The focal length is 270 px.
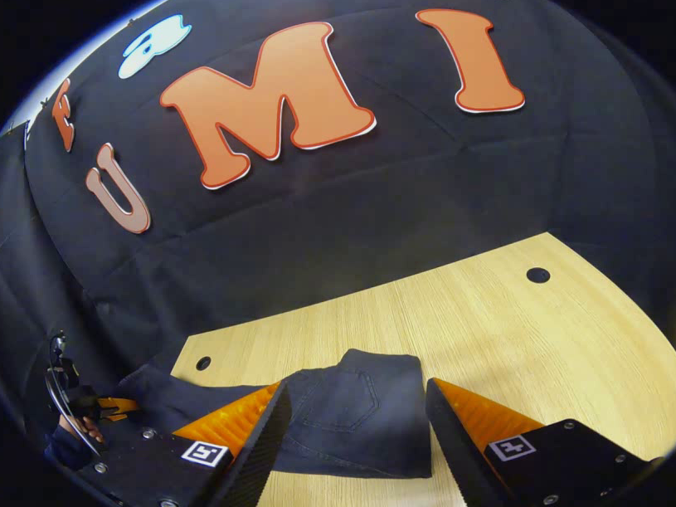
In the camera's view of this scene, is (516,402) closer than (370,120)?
Yes

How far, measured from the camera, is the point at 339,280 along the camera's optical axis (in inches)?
24.88

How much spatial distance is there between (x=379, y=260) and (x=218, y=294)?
1.503 ft

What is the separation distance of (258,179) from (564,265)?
684 millimetres

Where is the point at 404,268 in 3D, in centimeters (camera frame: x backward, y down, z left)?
(-60.2, 3.8, -15.4)

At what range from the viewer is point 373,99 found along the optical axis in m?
0.385

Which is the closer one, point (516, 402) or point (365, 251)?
point (516, 402)

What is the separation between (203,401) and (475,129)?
0.828 metres

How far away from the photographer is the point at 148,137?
43.1 cm

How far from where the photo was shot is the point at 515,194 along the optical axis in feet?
1.538

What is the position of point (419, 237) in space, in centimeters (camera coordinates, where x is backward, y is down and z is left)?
(-55.2, -4.0, -17.4)

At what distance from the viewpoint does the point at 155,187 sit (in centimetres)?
51.2

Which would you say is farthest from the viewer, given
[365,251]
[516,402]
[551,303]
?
[365,251]

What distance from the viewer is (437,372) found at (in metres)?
0.365

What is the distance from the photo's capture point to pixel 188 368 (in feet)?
1.972

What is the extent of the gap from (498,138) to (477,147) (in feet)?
0.176

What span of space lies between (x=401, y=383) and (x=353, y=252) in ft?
1.094

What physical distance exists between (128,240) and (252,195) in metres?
0.508

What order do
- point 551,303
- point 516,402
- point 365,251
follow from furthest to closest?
point 365,251
point 551,303
point 516,402

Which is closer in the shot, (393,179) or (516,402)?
(516,402)

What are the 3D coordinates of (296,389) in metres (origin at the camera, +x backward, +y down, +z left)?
(-0.388, 0.257, 0.073)

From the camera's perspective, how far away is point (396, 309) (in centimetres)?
53.3

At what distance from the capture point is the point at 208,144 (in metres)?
0.446
